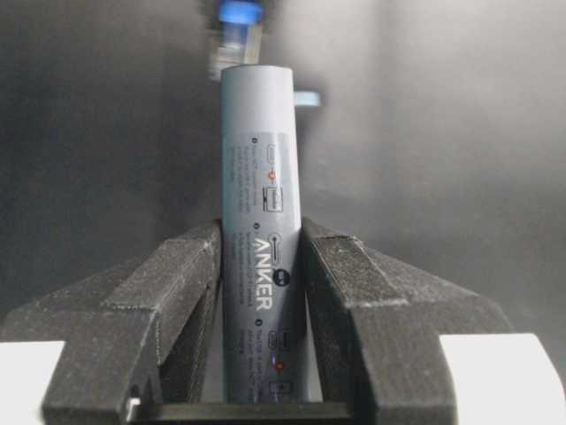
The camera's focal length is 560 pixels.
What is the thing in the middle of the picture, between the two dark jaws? It is a silver-grey cylinder with printed diagrams and a brand name on its side.
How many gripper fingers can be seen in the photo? Two fingers.
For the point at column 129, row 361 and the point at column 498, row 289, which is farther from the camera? the point at column 498, row 289
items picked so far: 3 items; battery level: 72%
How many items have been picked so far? So far, 3 items have been picked.
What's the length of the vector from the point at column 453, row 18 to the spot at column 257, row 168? 15.0 cm
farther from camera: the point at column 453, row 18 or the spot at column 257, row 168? the point at column 453, row 18
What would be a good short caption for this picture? Gripper holding a silver Anker cylinder
